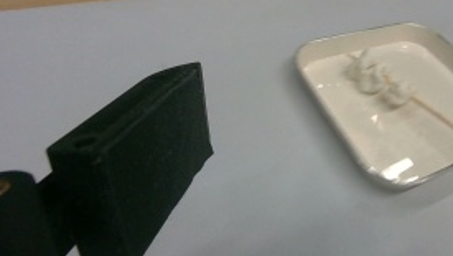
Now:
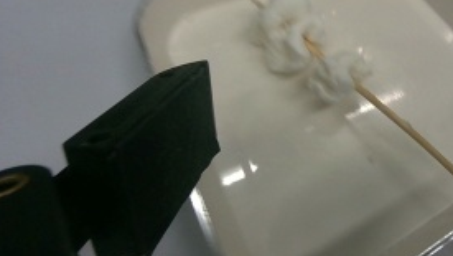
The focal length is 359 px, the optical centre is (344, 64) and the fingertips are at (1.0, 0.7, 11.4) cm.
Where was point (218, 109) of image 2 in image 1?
[335, 111]
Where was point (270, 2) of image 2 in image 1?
[361, 55]
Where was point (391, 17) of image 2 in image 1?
[423, 67]
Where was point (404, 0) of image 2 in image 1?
[428, 60]
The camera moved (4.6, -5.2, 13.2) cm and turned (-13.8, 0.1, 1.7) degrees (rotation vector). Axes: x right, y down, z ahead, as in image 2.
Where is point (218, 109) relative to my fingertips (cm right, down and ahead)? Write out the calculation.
Match in image 1: (335, 111)
Lens distortion: small
Without the rotation = (335, 111) rotated by (13.8, -0.1, -1.7) degrees = (335, 24)
Disparity in x = 335 − 218 = 117 px
Pixels from centre = 335 − 344 = -9 px
Depth = (focal length × move right − pixels from centre × move ahead) / disparity = (359 × 4.6 − (-9) × 13.2) / 117 = (1651.4 − (-118.8)) / 117 = 1770.2 / 117 = 15.1 cm
Right of the camera = (x − centre x) × depth / focal length = (218 − 344) × 15.1 / 359 = -5.3 cm
Down from the camera = (y − centre y) × depth / focal length = (109 − 64) × 15.1 / 359 = 1.9 cm
From the fingertips = (right, down, depth) − fingertips = (-5.3, 1.9, 15.1) − (1.0, 0.7, 11.4) = (-6.3, 1.2, 3.7) cm
Between the fingers? no
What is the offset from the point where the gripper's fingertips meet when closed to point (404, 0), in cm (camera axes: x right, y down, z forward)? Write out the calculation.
Match in image 1: (428, 60)
Lens distortion: small
Without the rotation = (428, 60) rotated by (13.8, -0.1, -1.7) degrees = (429, -31)
Disparity in y = -31 − 0 = -31 px
Pixels from centre = -31 − 64 = -95 px
Depth = (focal length × move down − pixels from centre × move ahead) / disparity = (359 × (-5.2) − (-95) × 13.2) / (-31) = (-1866.8 − (-1254)) / (-31) = -612.8 / (-31) = 19.8 cm
Right of the camera = (x − centre x) × depth / focal length = (404 − 344) × 19.8 / 359 = 3.3 cm
Down from the camera = (y − centre y) × depth / focal length = (0 − 64) × 19.8 / 359 = -3.5 cm
From the fingertips = (right, down, depth) − fingertips = (3.3, -3.5, 19.8) − (1.0, 0.7, 11.4) = (2.3, -4.2, 8.4) cm
Between the fingers? no
